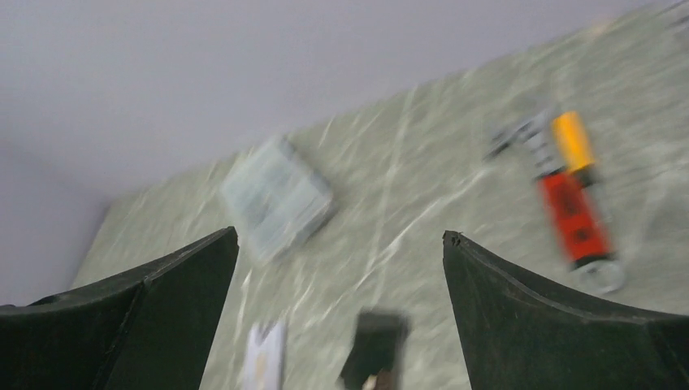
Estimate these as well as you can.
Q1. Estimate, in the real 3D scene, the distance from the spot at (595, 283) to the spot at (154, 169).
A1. 0.820 m.

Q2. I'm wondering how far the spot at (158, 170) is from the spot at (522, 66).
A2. 0.747 m.

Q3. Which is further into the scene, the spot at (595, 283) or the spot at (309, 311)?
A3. The spot at (309, 311).

